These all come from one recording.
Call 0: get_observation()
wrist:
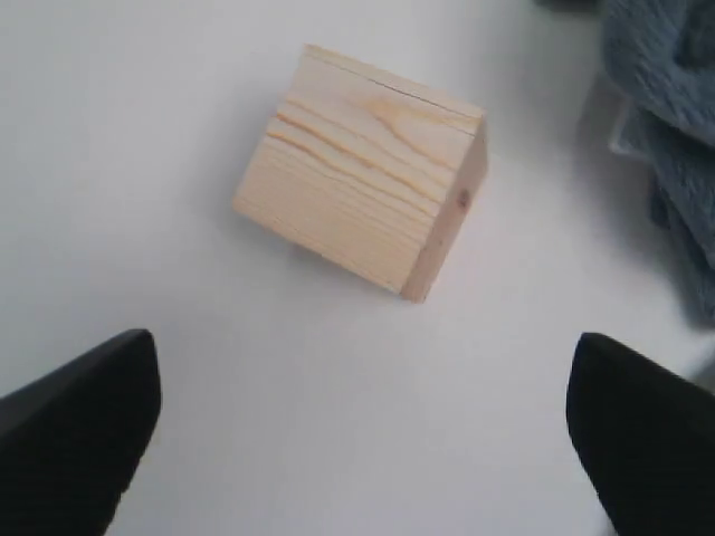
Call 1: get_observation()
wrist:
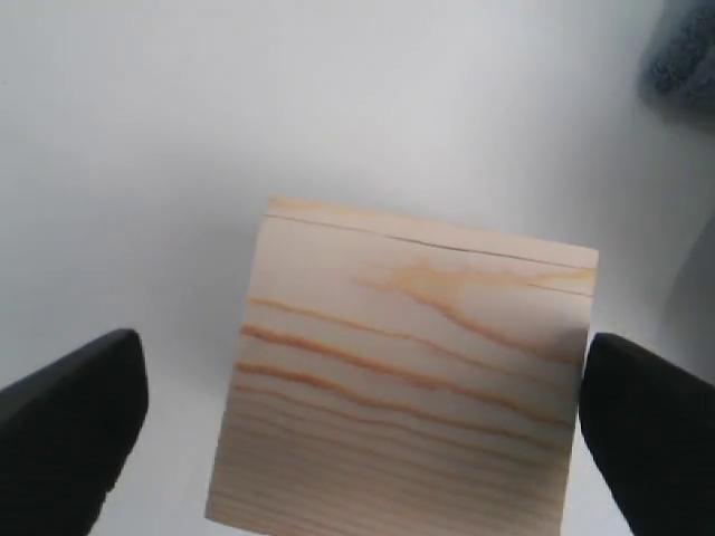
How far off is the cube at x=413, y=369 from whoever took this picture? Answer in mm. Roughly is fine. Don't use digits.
One hundred thirteen millimetres

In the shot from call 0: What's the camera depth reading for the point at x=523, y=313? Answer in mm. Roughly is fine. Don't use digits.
Two hundred sixty-eight millimetres

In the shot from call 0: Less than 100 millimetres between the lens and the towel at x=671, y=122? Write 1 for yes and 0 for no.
0

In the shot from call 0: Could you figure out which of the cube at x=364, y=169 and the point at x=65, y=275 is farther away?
The point at x=65, y=275

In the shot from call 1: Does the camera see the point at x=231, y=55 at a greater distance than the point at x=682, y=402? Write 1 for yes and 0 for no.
1

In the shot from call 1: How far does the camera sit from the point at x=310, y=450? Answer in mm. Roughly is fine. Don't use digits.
One hundred fifteen millimetres

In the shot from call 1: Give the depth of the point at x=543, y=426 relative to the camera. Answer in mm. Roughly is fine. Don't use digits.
One hundred nine millimetres

